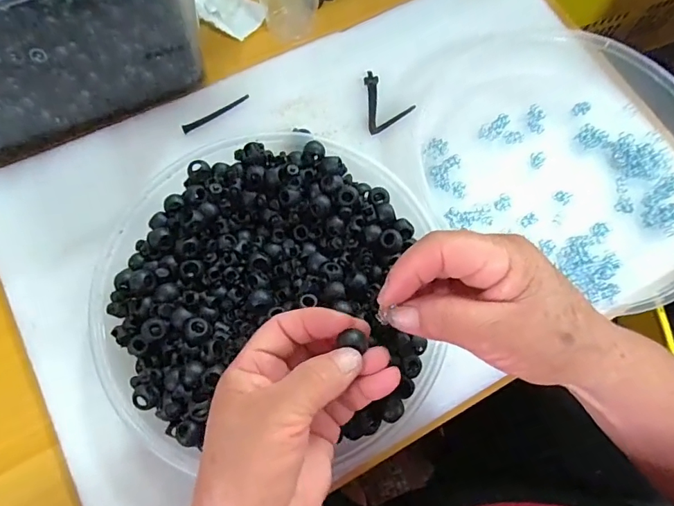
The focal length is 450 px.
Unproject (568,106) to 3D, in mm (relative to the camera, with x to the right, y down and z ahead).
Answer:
(205, -130, 399)

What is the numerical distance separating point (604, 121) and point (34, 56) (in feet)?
1.559

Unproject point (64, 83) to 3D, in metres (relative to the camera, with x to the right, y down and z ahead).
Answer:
(-0.220, -0.137, 0.363)

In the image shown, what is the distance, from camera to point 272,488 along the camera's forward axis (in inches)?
7.49

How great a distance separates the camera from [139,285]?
29.4 centimetres

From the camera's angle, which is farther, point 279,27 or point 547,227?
point 279,27

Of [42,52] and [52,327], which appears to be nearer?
[52,327]

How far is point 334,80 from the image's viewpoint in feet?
1.308

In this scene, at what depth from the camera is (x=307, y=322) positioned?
235 millimetres

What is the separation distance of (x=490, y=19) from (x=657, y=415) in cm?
35.6

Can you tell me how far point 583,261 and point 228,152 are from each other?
282mm

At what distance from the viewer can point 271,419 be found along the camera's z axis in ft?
0.633

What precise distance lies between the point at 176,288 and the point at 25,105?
205 millimetres

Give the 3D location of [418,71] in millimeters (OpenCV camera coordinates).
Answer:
(72, -161, 398)

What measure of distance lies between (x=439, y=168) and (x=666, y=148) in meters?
0.201

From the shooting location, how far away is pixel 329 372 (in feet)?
0.692

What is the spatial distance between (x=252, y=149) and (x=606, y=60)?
0.339 metres

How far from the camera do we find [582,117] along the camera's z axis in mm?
397

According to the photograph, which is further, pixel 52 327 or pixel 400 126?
pixel 400 126

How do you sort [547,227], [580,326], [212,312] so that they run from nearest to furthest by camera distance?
[580,326], [212,312], [547,227]

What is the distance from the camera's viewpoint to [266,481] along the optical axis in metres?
0.188

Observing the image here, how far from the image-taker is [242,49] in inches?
17.20

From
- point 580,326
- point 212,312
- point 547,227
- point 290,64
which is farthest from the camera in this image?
point 290,64
